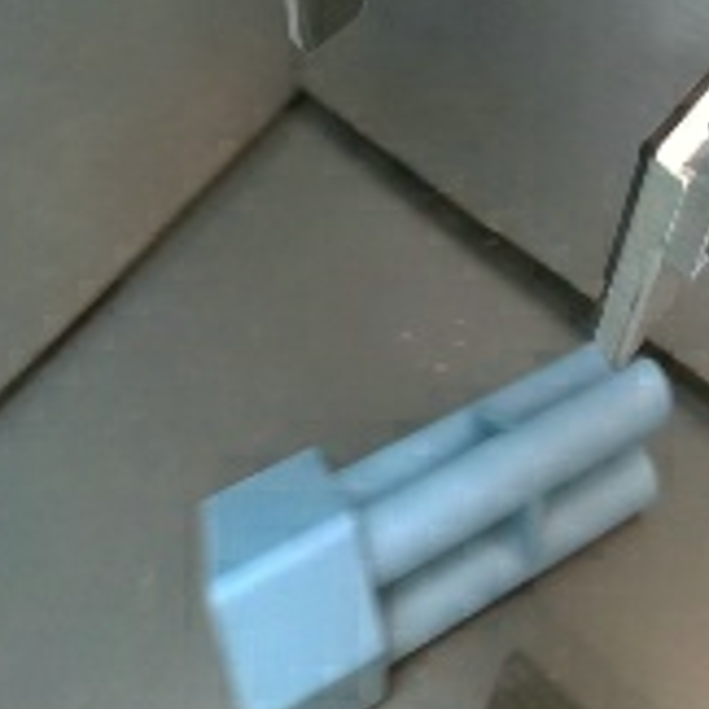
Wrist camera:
Input: Checking: how far is pixel (544, 501) from my camera right now? (in cm) No need to be exact. Return JSON.
Output: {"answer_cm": 23}
Input: what depth is pixel (610, 15) at
(in cm) No need to be exact. Return JSON.
Output: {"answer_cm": 27}
Input: Determine whether pixel (374, 579) or pixel (94, 356) is closer to the camera. Return JSON.
Output: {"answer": "pixel (374, 579)"}
Input: Pixel (365, 531) and pixel (623, 94): which is further from the camera? Return JSON.
Output: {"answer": "pixel (623, 94)"}
Input: From the camera, how far is pixel (330, 308)? (in cm) No need to be exact. Return JSON.
Output: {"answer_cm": 30}
